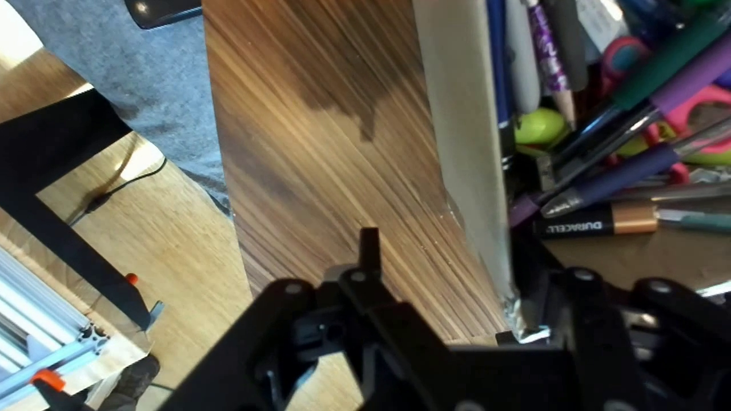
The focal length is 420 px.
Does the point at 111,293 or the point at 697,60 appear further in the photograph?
the point at 111,293

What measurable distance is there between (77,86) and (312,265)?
1230 mm

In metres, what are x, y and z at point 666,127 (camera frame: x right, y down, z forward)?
(0.113, -0.031, 0.159)

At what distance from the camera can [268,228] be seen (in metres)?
0.252

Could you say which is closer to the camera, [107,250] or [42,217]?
[42,217]

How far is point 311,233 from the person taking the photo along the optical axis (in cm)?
25.5

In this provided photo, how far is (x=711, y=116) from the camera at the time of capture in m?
0.152

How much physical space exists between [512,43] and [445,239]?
14.2 cm

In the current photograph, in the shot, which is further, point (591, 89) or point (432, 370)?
point (591, 89)

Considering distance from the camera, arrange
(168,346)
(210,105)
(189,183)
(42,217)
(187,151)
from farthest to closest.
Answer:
1. (168,346)
2. (189,183)
3. (187,151)
4. (210,105)
5. (42,217)

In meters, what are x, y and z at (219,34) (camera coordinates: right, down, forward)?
(-0.071, -0.083, 0.199)

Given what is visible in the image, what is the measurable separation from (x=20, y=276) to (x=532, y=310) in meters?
0.609

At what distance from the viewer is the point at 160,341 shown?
63.78 inches

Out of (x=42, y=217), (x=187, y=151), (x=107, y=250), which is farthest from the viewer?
(x=107, y=250)

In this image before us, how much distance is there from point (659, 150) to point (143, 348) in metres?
0.668

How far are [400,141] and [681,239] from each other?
5.24 inches

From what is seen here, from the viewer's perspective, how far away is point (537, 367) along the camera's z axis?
90 mm

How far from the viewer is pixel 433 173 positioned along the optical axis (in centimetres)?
24.2

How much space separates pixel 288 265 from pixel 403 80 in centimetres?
13.3

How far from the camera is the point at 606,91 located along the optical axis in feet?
0.521

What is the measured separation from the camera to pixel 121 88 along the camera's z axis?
70.0 cm

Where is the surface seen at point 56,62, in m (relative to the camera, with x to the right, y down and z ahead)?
(-0.835, -0.392, 1.125)

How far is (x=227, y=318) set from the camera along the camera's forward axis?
157.8cm
